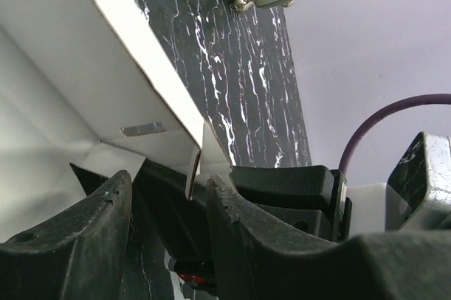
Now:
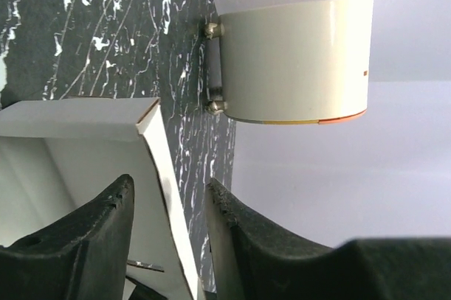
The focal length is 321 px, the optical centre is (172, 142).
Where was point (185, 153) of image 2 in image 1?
[214, 59]
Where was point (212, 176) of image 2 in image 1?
[265, 87]
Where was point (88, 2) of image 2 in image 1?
out of view
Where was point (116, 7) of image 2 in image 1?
out of view
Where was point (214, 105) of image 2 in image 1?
out of view
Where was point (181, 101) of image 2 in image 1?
out of view
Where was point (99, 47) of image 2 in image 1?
out of view
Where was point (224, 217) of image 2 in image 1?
on the gripper
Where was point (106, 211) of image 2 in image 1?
on the gripper
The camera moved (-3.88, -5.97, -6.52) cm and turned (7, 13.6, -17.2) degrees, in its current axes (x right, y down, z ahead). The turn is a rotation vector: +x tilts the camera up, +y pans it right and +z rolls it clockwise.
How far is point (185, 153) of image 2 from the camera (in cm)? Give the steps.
Match in image 1: (214, 59)
Lens distortion: small
Corrected for the turn = (214, 59) rotated by (-7, -13.6, 17.2) degrees = (155, 104)
Disparity in y = 104 − 153 = -49 px
Pixels from centre = 104 − 142 = -38 px
Depth = (focal length × move down − pixels from centre × move ahead) / disparity = (321 × (-5.97) − (-38) × (-6.52)) / (-49) = (-1916.37 − 247.76) / (-49) = -2164.13 / (-49) = 44.2 cm
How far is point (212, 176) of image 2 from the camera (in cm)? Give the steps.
Match in image 1: (265, 87)
Lens distortion: small
Corrected for the turn = (265, 87) rotated by (-7, -13.6, 17.2) degrees = (193, 145)
Disparity in y = 145 − 176 = -31 px
Pixels from centre = 145 − 142 = 3 px
Depth = (focal length × move down − pixels from centre × move ahead) / disparity = (321 × (-5.97) − 3 × (-6.52)) / (-31) = (-1916.37 − (-19.56)) / (-31) = -1896.81 / (-31) = 61.2 cm
